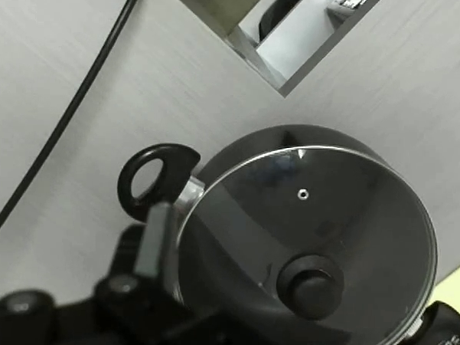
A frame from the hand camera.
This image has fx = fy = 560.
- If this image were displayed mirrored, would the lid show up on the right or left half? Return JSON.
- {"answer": "left"}
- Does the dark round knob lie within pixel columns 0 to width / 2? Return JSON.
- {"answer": "no"}
